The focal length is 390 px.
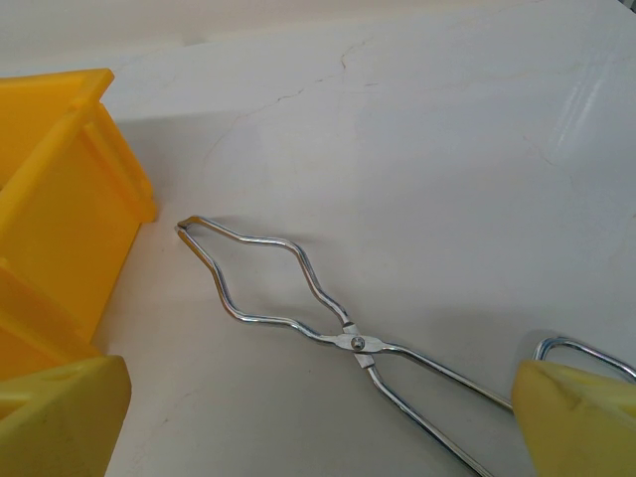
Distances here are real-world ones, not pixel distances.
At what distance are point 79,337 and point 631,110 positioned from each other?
0.334 m

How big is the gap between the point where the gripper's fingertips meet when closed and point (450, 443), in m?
0.077

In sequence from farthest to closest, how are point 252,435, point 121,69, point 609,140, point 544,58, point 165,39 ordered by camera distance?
point 165,39 > point 121,69 > point 544,58 > point 609,140 > point 252,435

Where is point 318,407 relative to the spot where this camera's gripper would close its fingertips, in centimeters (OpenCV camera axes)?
(0.0, 3.3, 6.0)

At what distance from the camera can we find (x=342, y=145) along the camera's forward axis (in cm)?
25.5

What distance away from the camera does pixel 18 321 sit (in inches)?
5.29

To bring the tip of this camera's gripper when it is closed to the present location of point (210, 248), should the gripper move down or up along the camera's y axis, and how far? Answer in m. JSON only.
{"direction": "up", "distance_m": 0.028}

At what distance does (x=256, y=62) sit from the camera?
341 mm

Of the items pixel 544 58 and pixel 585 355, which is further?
pixel 544 58

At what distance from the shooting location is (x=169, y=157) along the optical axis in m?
0.270

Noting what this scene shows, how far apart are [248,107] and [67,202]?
0.166 meters

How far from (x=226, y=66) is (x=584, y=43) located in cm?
29.2

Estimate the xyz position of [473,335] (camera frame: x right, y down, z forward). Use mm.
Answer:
(67, 41, 165)

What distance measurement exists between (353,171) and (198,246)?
0.333 feet

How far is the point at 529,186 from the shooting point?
0.214 meters

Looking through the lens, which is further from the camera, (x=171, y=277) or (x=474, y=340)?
(x=171, y=277)

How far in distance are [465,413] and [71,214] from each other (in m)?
0.181

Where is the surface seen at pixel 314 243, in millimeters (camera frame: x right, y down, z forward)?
(-1, 3, 207)

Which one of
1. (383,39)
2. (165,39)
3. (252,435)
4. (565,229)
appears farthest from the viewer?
(165,39)

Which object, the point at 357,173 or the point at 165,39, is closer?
the point at 357,173

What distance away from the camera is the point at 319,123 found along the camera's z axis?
273 millimetres

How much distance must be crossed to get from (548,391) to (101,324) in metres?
0.188

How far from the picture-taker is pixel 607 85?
26.3 cm

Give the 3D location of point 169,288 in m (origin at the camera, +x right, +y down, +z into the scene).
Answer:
(-0.075, 0.026, 0.199)

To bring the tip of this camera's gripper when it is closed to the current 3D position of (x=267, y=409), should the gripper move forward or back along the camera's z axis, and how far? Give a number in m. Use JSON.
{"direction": "forward", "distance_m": 0.061}

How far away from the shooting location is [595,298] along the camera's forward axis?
16.9cm

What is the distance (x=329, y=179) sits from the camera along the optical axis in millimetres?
237
